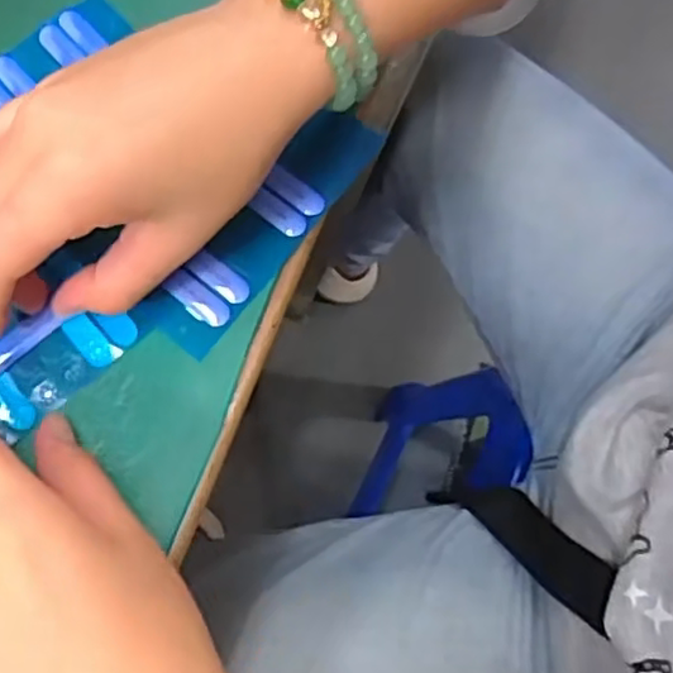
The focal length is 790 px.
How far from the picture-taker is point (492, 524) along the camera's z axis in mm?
531

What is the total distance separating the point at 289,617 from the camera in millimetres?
477

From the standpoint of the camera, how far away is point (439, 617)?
48.1 centimetres

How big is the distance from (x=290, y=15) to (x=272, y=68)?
19mm

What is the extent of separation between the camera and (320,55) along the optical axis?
0.784 feet

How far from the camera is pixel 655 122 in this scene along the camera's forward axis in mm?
1213

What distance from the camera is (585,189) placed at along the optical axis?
55.0cm

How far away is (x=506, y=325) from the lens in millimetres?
581

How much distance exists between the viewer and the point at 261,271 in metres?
0.305

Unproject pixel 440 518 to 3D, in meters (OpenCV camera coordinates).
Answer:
(0.062, 0.114, 0.552)

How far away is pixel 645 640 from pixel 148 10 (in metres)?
0.330

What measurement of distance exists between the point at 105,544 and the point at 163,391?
74 mm

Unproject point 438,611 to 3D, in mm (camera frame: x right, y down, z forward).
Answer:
(51, 151, 483)

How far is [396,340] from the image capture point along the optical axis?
1.260 m

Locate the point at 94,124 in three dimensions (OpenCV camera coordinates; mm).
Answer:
(-71, -62, 216)

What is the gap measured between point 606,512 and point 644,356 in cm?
9.9
